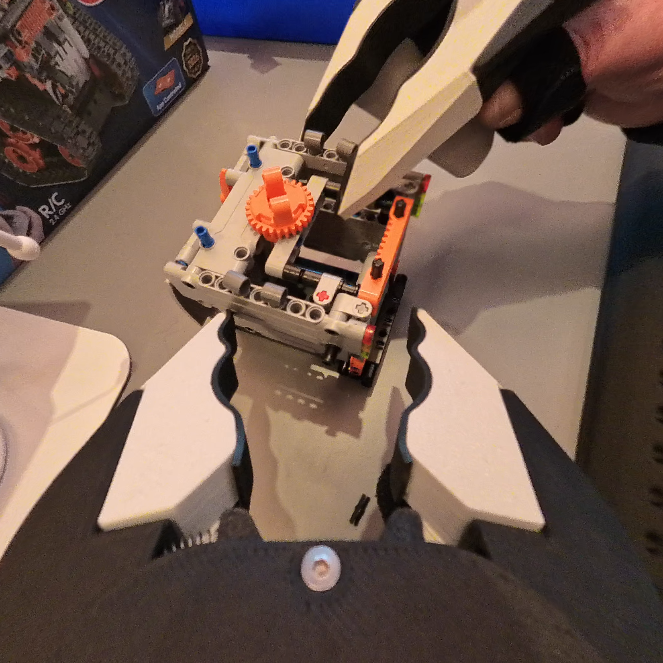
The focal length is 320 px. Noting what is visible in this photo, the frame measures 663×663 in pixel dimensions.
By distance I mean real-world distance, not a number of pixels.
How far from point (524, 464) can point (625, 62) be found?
0.521 feet

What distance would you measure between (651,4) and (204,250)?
18.4 cm

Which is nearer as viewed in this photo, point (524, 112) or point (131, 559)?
point (131, 559)

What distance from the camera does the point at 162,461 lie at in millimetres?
68

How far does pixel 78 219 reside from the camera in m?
0.279

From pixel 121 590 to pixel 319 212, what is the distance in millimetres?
146

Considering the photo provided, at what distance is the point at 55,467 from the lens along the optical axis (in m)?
0.192

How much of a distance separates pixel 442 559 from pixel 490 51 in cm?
14.0

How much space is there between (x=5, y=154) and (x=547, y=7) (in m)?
0.319

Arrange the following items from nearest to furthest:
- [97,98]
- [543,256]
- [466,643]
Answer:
[466,643]
[543,256]
[97,98]

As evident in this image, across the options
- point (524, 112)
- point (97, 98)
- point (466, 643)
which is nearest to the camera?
point (466, 643)

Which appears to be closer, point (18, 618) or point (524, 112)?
point (18, 618)

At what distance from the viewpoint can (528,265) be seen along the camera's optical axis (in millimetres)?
240

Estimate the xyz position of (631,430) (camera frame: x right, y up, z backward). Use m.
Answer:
(0.159, -0.053, -0.173)

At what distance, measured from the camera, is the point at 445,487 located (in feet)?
0.208

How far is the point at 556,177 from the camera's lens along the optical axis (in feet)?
0.892

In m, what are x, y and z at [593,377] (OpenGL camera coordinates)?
(0.161, -0.029, -0.202)

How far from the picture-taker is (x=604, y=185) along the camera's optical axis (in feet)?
0.873

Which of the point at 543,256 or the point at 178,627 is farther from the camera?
the point at 543,256

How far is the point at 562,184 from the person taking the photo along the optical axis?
0.882 feet

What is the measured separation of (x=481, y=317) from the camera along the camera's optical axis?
225mm

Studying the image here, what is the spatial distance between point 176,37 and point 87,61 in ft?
0.327

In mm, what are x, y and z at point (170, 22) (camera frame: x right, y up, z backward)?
(-145, 277, -300)
